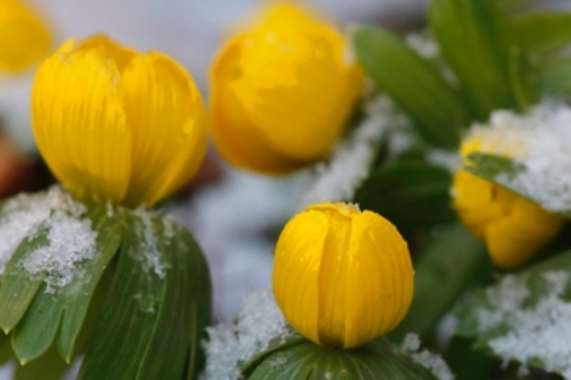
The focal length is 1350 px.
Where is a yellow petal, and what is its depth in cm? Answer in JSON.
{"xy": [82, 122], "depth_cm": 16.9}
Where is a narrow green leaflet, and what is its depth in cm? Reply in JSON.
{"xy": [119, 333], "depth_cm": 16.8}
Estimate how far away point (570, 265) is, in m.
0.18
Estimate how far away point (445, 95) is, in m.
0.20
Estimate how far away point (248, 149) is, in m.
0.20
